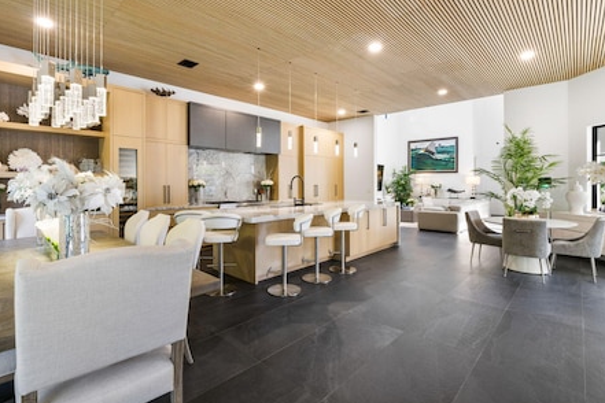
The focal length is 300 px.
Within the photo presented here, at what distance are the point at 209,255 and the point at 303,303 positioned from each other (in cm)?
249

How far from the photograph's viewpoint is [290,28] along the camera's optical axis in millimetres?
3375

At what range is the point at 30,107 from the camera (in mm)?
2615

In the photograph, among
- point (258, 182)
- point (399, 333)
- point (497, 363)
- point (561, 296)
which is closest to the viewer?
point (497, 363)

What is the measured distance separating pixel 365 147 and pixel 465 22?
474 centimetres

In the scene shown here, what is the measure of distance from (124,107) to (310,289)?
12.1 feet

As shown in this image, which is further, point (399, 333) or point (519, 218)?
point (519, 218)

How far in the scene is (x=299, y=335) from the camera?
2.56 m

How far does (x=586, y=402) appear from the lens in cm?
189

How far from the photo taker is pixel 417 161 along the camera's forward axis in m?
10.7

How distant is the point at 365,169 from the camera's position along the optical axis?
26.6ft

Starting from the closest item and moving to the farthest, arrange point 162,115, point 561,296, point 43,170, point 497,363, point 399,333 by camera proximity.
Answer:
point 43,170
point 497,363
point 399,333
point 561,296
point 162,115

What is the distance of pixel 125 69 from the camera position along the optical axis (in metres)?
4.49

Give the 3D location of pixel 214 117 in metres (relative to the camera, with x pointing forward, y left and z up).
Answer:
(5.45, 1.67, 1.61)

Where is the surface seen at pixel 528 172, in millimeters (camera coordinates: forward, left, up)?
(5348, -3933, 553)

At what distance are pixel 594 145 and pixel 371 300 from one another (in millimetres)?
5015

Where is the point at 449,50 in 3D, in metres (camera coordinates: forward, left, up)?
(4.04, -2.01, 2.11)

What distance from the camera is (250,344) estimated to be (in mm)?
2401

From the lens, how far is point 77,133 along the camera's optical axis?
13.1 ft

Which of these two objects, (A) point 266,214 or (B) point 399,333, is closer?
(B) point 399,333

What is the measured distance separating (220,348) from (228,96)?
202 inches

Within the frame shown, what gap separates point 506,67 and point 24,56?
712 centimetres

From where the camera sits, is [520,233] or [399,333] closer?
[399,333]
